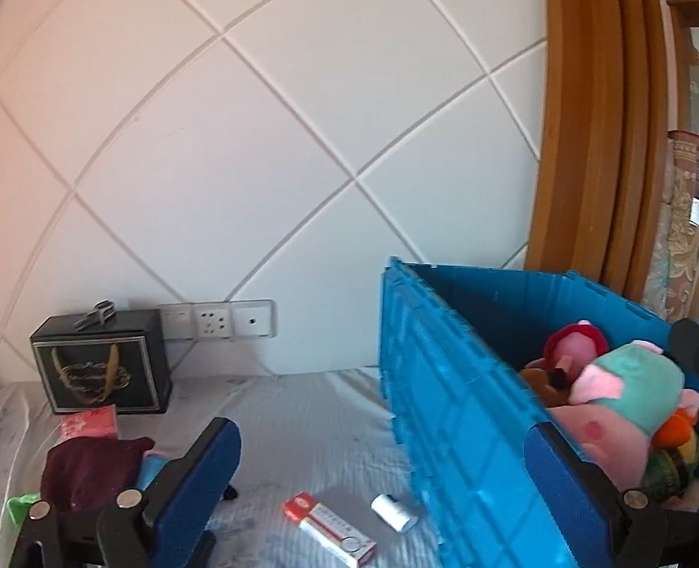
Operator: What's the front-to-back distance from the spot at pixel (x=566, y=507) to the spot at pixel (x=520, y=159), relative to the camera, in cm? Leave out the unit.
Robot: 69.5
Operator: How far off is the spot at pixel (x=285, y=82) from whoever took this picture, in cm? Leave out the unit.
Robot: 59.9
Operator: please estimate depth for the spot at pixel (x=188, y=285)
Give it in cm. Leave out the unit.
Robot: 66.4
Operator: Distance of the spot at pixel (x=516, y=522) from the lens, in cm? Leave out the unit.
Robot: 17.8
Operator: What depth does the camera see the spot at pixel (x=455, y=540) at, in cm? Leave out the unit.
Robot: 25.8
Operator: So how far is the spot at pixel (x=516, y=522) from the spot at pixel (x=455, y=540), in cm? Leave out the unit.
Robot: 11.3
